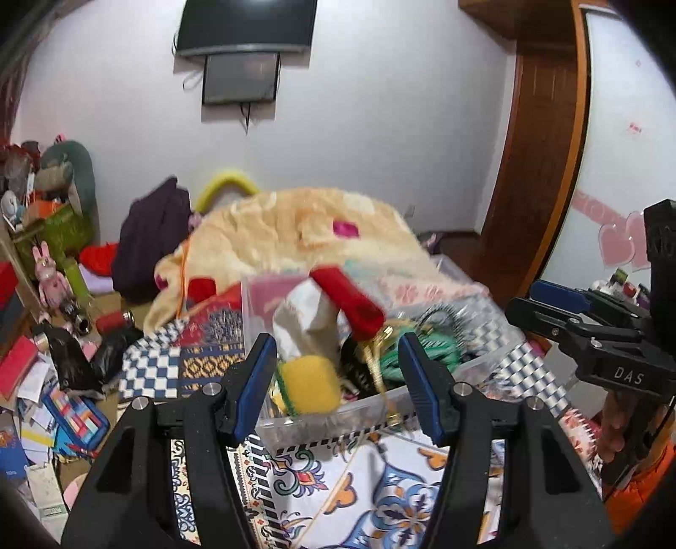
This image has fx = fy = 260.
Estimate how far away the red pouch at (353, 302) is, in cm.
18.3
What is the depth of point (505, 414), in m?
0.06
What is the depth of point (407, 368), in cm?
10.1
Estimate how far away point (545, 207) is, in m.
1.47
